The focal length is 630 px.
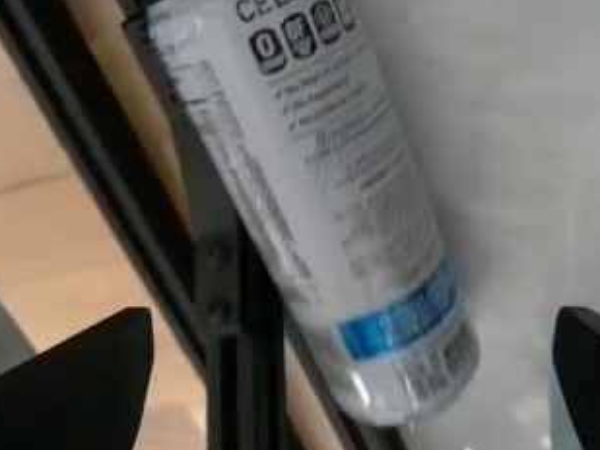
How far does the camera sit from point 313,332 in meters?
0.204

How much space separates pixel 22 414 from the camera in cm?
6.7

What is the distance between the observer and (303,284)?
196 millimetres

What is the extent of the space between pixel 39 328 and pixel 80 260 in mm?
71

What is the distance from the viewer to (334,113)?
0.176 meters

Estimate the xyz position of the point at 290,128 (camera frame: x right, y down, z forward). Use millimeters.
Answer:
(-3, -27, 175)

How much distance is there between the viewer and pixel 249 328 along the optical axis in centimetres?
21.1

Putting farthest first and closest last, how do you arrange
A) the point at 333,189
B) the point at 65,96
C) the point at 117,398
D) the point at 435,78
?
the point at 65,96
the point at 435,78
the point at 333,189
the point at 117,398

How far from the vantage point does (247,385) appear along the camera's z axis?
21.2cm

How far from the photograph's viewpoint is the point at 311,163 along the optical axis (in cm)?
18.0

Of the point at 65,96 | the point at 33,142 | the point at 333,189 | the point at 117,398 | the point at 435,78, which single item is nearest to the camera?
the point at 117,398

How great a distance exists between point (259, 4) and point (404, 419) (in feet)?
0.448

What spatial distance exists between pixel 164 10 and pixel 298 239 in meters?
0.075

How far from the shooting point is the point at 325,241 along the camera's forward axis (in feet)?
0.621

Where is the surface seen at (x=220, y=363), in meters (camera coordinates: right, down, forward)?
(-0.027, 0.048, 0.216)

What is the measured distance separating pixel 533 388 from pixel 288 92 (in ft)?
0.554

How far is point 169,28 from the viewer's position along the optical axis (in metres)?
0.163

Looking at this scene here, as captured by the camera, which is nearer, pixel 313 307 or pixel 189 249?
pixel 313 307

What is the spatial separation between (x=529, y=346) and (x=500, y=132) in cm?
9.1

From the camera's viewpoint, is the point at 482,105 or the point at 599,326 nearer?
the point at 599,326

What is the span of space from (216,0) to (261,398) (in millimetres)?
127

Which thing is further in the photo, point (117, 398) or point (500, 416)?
point (500, 416)

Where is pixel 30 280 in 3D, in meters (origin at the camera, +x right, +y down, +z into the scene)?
(-0.135, 0.028, 0.311)
